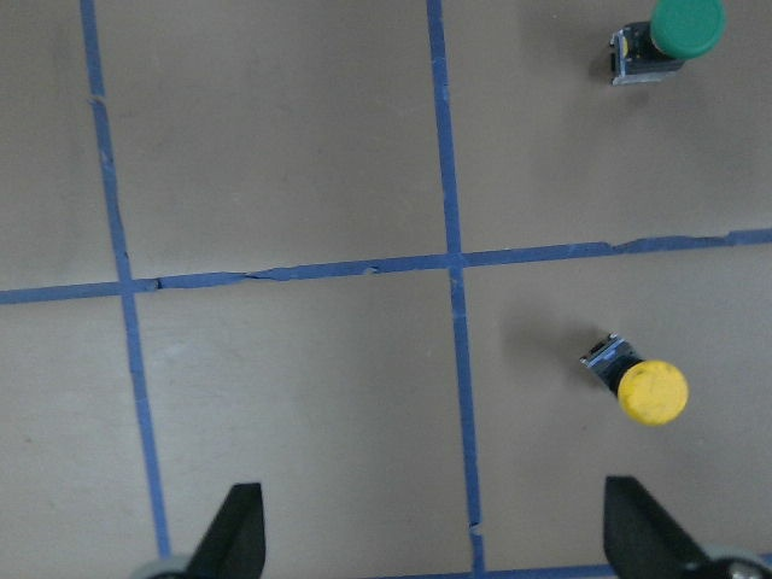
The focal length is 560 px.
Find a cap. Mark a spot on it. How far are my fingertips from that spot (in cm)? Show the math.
Where the fingertips would meet: at (429, 491), depth ≈ 16.0 cm
Cap: at (653, 392), depth ≈ 32.0 cm
Forward = object depth - fingertip depth = 32.0 - 16.0 = 16.0 cm
Right of the fingertips ≈ 13.9 cm
Down from the fingertips ≈ 0.1 cm
Total distance = √(forward² + right² + down²) = √(16.0² + 13.9² + 0.1²) = 21.2 cm
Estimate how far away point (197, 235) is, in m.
0.40
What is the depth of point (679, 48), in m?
0.30
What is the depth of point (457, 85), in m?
0.38
